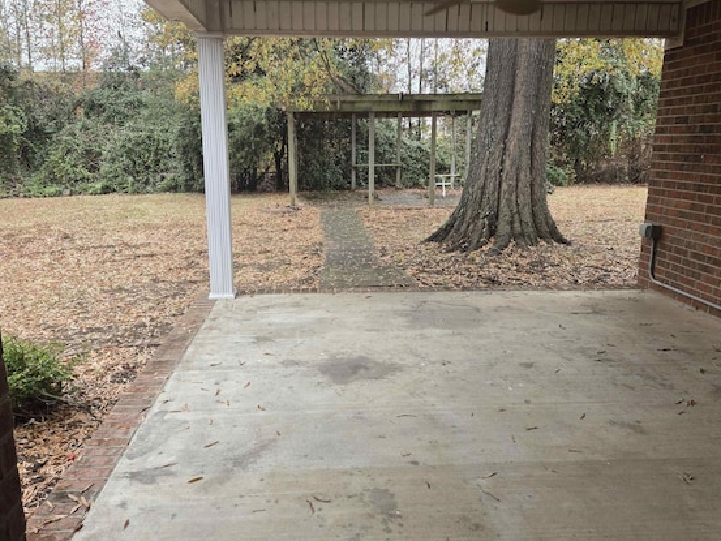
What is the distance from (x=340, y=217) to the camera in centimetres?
1217

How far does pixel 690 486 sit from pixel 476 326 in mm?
2286

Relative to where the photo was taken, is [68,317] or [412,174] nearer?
[68,317]

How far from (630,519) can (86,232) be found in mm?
9981

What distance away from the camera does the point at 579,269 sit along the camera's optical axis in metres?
7.13

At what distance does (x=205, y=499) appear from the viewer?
2.37 metres

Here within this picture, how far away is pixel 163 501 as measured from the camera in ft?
7.73

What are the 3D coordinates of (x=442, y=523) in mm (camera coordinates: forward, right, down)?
(2243, 329, 1016)

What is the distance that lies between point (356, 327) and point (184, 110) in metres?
13.3

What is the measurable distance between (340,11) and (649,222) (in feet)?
12.4

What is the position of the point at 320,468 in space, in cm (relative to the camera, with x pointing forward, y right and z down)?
(261, -19, 93)

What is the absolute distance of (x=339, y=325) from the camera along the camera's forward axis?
4.68 meters

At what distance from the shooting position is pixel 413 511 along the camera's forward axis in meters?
2.31

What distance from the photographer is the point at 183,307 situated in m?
5.68

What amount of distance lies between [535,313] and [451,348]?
127 centimetres

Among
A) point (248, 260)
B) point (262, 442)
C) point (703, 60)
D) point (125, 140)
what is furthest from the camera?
point (125, 140)

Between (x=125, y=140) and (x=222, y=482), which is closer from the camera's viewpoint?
(x=222, y=482)

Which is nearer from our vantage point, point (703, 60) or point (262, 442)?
point (262, 442)

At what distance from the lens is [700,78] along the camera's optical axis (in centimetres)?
509

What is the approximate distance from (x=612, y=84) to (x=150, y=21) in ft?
44.9

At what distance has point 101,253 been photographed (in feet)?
27.2

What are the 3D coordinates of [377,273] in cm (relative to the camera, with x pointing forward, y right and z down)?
(695, 21, 3)

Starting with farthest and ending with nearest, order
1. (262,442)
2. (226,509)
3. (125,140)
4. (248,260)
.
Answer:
(125,140), (248,260), (262,442), (226,509)
